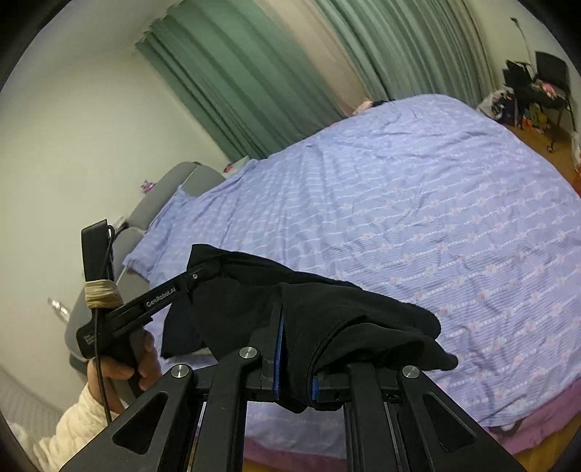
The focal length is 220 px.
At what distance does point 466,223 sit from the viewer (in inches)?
17.26

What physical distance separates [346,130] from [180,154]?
5.892 ft

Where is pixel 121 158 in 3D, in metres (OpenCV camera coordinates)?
(-1.515, -0.793, 1.403)

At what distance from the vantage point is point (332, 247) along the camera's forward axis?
634 mm

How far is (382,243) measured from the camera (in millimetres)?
548

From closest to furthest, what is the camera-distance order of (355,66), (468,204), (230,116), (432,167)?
(468,204), (432,167), (355,66), (230,116)

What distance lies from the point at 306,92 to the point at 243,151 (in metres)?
1.038

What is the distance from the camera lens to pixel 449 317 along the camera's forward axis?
344 mm

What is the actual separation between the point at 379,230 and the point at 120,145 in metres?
2.154

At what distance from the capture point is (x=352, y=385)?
0.201 feet

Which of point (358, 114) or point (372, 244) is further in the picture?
point (358, 114)

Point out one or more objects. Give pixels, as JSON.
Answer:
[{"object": "black pants", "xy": [327, 320]}]

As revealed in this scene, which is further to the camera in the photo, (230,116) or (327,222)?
(230,116)

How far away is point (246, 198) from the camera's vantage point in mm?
1246

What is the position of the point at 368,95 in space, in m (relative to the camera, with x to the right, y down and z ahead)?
(0.741, -1.545, 1.768)

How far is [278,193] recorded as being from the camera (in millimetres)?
1045

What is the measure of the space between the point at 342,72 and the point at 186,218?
193.8cm

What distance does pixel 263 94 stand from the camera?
1.932 meters
